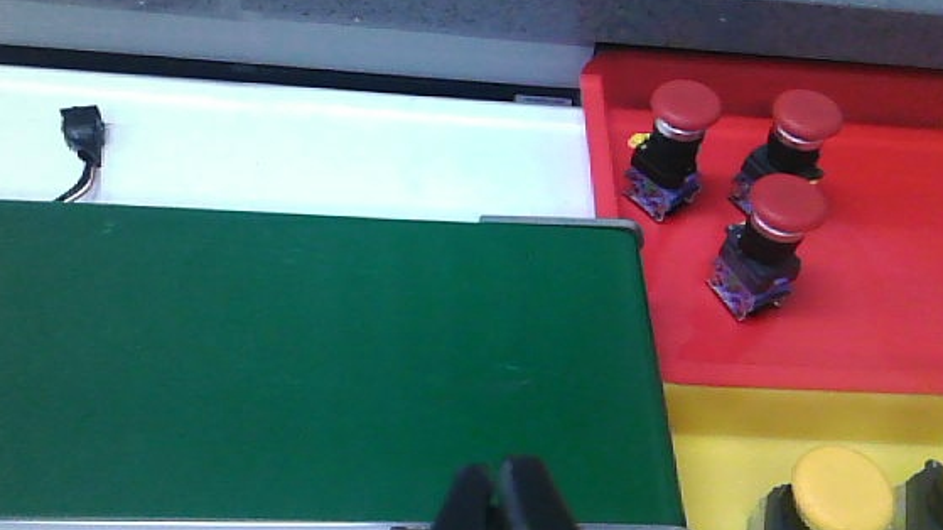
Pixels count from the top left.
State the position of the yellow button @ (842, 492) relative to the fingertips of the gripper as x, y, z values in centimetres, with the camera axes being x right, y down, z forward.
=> (12.7, 4.0, 19.5)
